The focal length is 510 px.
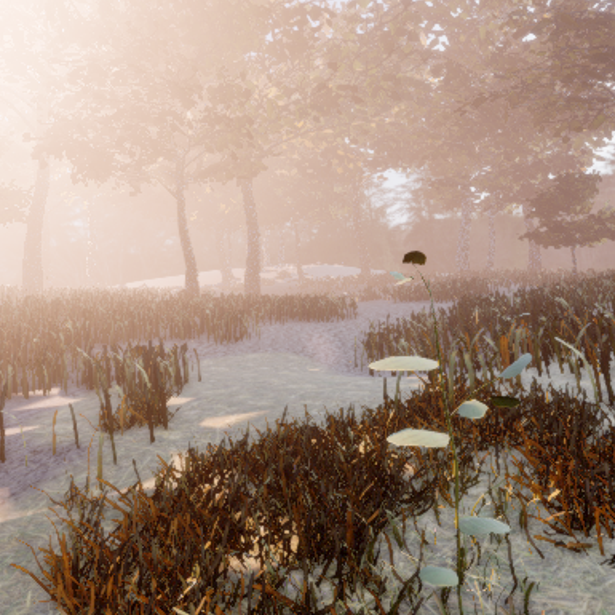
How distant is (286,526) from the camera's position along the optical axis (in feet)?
14.7

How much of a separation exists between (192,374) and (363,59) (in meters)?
34.8

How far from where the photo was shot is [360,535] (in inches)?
188

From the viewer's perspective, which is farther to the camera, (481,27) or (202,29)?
(481,27)

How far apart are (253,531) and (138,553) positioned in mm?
1019

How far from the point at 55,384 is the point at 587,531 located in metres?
12.8

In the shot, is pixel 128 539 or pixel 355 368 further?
pixel 355 368

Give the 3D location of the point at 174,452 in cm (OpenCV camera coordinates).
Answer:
(-192, 201, 724)

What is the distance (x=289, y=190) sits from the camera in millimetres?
65493

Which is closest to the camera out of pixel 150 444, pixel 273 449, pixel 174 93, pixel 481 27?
pixel 273 449

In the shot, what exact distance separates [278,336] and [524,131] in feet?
135

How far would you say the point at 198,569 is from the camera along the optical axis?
13.2ft

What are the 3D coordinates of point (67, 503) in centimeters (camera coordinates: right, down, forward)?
(-272, 218, 565)

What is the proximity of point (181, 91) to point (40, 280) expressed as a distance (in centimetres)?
2148

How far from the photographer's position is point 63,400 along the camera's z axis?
11.5 metres

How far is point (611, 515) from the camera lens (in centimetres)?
487

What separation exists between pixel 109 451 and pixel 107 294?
25.9 meters

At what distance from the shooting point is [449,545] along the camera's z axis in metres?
4.67

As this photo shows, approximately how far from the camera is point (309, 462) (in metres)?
5.76

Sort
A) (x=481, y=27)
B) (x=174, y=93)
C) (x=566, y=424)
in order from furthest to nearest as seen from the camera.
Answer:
(x=481, y=27) > (x=174, y=93) > (x=566, y=424)

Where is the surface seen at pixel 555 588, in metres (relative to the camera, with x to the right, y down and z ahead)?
(1.65, 1.91, 4.11)

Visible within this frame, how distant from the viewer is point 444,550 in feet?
15.1

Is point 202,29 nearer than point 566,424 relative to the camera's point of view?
No
